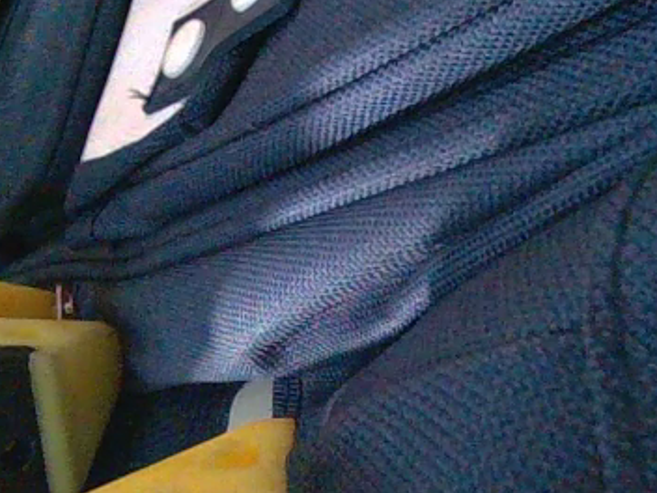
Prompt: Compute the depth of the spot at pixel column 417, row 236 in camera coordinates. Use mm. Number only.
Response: 100

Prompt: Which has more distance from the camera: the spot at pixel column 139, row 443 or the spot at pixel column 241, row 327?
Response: spot at pixel column 139, row 443

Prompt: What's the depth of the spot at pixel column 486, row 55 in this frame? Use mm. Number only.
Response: 92

